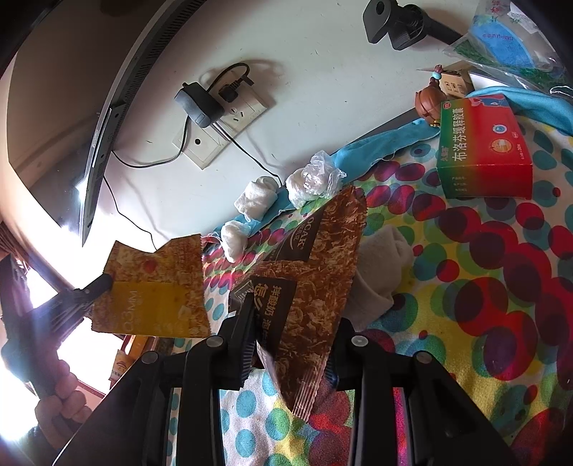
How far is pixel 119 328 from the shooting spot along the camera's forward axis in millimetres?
170

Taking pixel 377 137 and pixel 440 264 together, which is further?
pixel 377 137

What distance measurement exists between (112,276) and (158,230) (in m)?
0.342

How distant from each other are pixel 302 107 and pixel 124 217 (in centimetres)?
54.3

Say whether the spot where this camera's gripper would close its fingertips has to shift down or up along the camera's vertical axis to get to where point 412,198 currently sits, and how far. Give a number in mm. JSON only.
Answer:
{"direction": "up", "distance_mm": 73}

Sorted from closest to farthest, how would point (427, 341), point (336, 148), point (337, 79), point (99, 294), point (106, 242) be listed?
point (427, 341) < point (99, 294) < point (337, 79) < point (336, 148) < point (106, 242)

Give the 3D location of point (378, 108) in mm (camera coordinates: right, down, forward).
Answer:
(135, -197, 256)

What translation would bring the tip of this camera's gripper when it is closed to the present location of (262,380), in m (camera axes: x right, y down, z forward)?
(-0.019, 0.067, 0.014)

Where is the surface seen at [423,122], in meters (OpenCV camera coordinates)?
(0.156, -0.137, 0.187)

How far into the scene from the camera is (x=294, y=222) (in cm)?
26.1

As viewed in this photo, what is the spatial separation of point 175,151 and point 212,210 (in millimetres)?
146

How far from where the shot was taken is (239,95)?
0.875 feet

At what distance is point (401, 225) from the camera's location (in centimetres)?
14.7

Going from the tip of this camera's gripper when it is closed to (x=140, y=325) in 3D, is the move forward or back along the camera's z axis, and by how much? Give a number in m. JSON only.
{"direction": "forward", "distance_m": 0.051}

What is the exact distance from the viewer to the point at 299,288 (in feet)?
0.296

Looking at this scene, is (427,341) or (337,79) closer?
(427,341)

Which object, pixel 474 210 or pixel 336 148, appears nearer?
pixel 474 210

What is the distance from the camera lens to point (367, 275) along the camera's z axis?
0.344ft

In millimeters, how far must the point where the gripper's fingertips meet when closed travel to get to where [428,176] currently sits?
152

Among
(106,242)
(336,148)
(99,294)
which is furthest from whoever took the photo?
(106,242)

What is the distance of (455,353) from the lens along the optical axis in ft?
0.236

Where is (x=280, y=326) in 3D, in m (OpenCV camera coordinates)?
(-0.002, 0.035, 0.089)

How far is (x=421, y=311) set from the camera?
0.329 ft

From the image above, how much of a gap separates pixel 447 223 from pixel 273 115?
28.2 centimetres

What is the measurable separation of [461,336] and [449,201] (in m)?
0.094

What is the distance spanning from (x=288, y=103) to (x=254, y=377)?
0.337 m

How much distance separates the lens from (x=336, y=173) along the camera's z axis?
212mm
